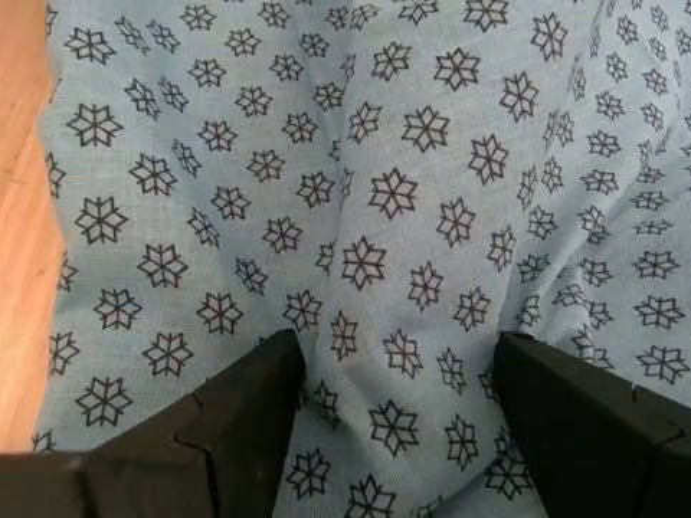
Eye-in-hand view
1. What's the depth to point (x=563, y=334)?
110 mm.
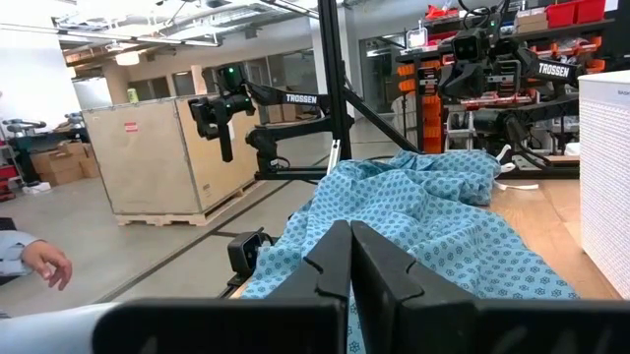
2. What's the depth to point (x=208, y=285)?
1925 mm.
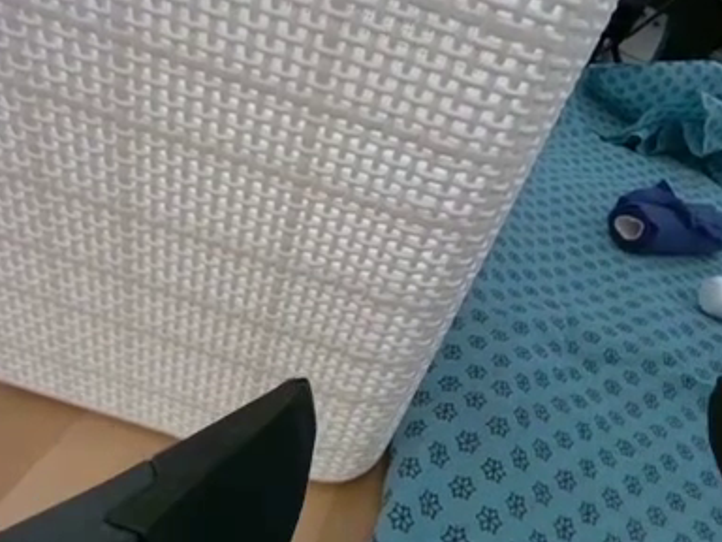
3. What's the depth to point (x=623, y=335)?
327 mm.
